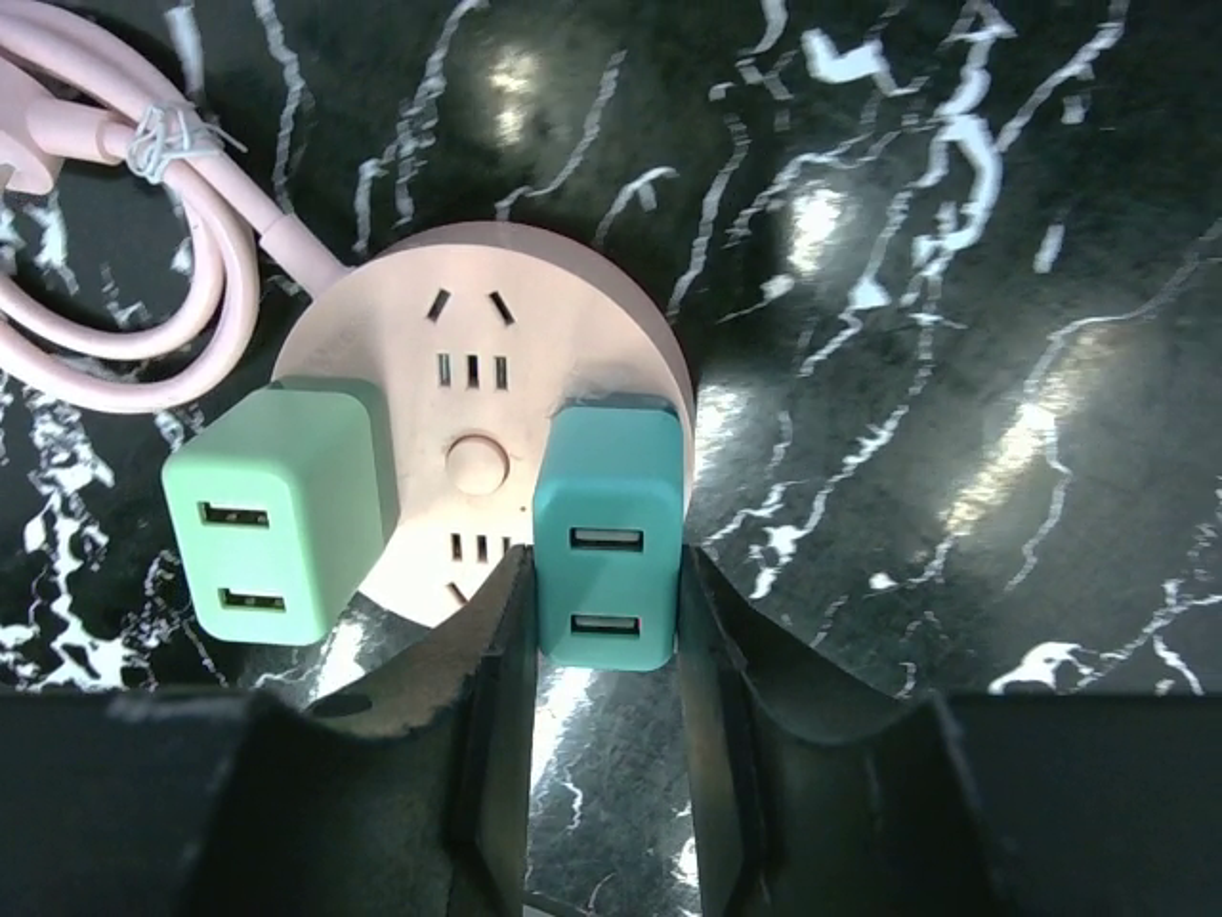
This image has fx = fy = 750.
<question>Quick check: width of the teal plug seen at [608, 491]? A rough figure will do. Spell it out.</question>
<answer>Twenty-five millimetres.</answer>
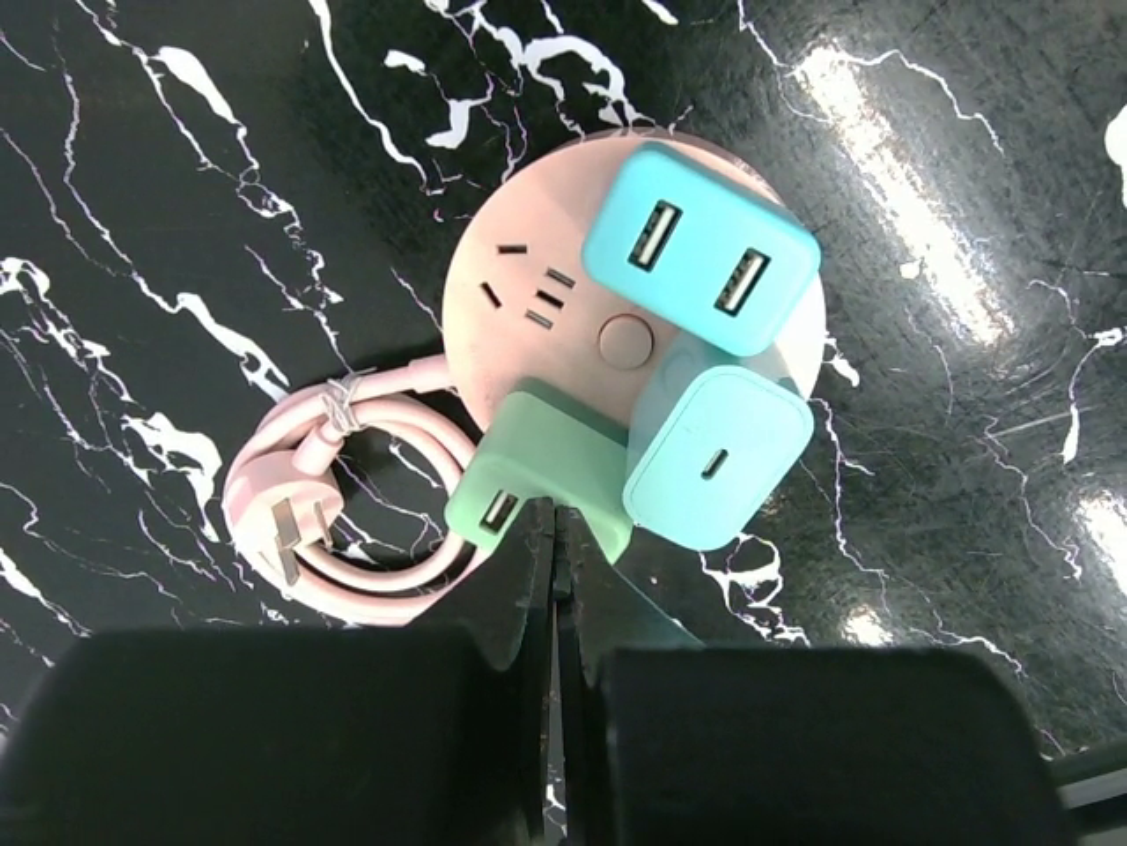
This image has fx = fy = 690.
<question>Quick check: width of the plug seen at [682, 242]? A rough figure will do. Spell it out.</question>
<answer>Twenty-six millimetres.</answer>
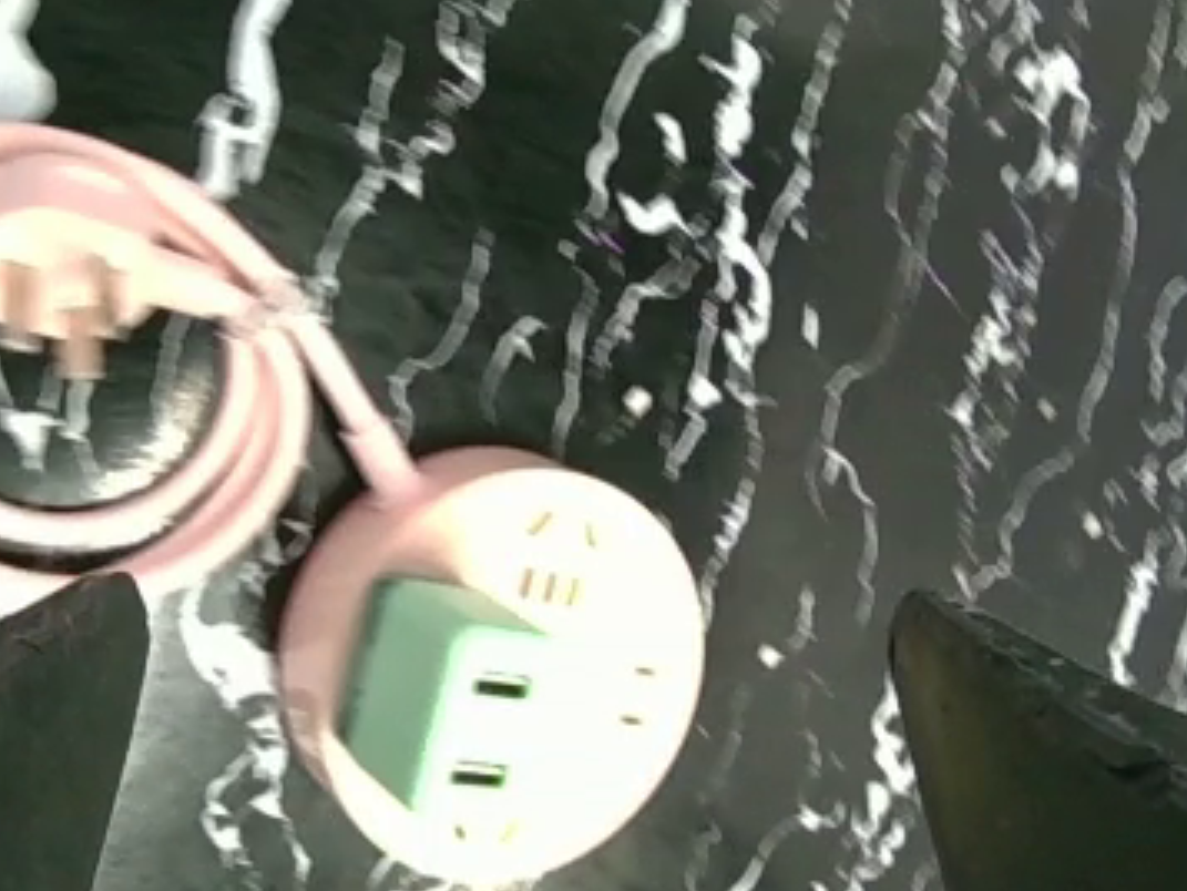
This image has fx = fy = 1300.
<question>Quick check: width of the socket seen at [556, 546]? A rough figure will do. Spell it out.</question>
<answer>One hundred five millimetres.</answer>
